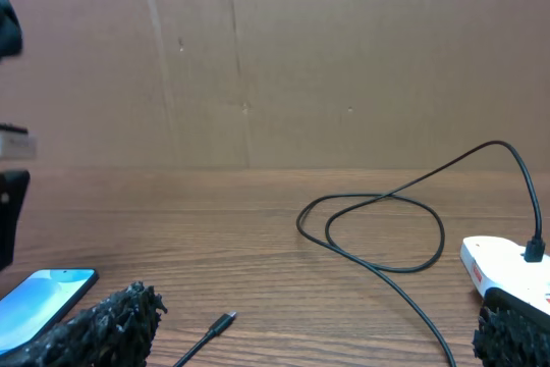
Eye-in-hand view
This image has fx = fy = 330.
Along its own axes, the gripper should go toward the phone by 28.5 cm left and 17.6 cm down.
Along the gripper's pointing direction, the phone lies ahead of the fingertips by 17.1 cm.
